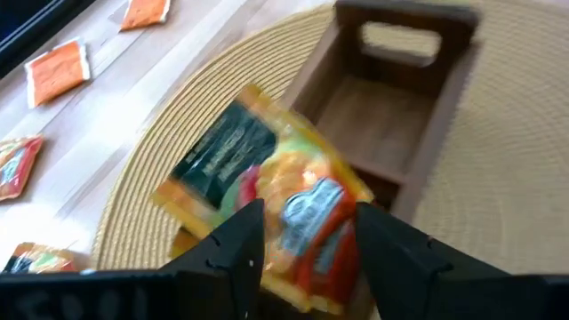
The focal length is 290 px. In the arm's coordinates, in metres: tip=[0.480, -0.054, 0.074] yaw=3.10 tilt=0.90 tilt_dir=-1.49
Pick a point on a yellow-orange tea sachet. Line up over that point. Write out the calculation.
Yellow-orange tea sachet: pixel (268, 190)
Where the gripper would land: (313, 214)
Error right in the picture ≈ -0.018 m
Error up in the picture ≈ 0.011 m
Picture right, in the arm's axes = (cos(yaw), sin(yaw)) = (cos(3.10), sin(3.10)) = (-0.999, 0.042)
Picture up, in the arm's axes = (-sin(yaw), cos(yaw)) = (-0.042, -0.999)
Move = error right × picture right + error up × picture up = -0.018 × (-0.999, 0.042) + 0.011 × (-0.042, -0.999) = (0.018, -0.012) m
New position = tip + move = (0.480, -0.054) + (0.018, -0.012) = (0.498, -0.066) m
Distance to move = √(0.018² + (-0.012)²) = 0.022 m
Lined up before the move (within 0.02 m)? 0.022 ≥ 0.02, so no
